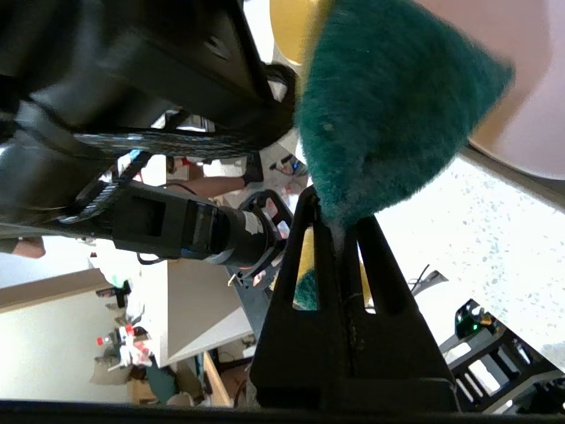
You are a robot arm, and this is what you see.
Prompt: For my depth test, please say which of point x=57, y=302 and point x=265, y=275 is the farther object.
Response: point x=57, y=302

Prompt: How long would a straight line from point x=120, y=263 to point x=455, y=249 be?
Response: roughly 1.42 m

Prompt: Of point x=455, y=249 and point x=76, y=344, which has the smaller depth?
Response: point x=455, y=249

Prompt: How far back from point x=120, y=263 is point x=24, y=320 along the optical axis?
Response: roughly 1.71 m

